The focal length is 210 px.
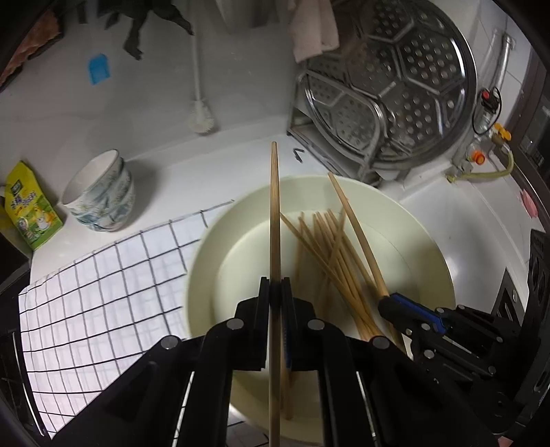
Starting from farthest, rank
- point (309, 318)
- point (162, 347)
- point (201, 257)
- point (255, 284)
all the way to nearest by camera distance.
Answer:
point (255, 284)
point (201, 257)
point (309, 318)
point (162, 347)

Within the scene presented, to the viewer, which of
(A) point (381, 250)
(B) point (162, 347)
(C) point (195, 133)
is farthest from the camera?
(C) point (195, 133)

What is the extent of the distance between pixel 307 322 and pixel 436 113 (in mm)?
277

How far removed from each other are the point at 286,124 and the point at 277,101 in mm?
63

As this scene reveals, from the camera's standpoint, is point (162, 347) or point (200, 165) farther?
point (200, 165)

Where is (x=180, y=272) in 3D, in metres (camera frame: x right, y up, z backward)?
(-0.123, -0.055, -0.252)

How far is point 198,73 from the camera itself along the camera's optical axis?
0.842 feet

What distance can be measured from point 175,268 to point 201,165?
0.209 meters

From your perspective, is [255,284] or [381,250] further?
[381,250]

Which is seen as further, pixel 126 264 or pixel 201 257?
pixel 126 264

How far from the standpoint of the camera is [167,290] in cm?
23.7

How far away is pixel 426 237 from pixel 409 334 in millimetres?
159

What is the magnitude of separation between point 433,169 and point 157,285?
1.930 feet

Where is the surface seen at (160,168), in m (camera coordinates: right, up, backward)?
(-0.225, 0.122, -0.357)

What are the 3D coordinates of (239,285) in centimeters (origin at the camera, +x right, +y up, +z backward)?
(-4.0, -6.1, -22.8)

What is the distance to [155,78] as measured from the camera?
230 mm

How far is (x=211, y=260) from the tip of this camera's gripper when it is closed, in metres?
0.104

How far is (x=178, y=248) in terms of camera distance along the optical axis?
0.267m

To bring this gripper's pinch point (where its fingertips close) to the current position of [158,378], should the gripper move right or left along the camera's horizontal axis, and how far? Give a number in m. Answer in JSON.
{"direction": "left", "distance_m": 0.037}

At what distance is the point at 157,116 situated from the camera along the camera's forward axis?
0.939 ft

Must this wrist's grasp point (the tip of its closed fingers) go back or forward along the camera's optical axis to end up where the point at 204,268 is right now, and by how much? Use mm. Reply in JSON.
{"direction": "forward", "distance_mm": 68}

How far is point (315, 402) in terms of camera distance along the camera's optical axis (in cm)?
15.9

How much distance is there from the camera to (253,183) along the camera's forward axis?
0.354 metres

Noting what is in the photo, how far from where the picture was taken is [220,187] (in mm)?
344

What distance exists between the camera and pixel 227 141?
1.302 ft

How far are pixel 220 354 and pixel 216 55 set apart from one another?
389 mm

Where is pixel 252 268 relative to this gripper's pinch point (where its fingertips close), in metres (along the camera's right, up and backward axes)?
(-0.026, -0.009, -0.110)
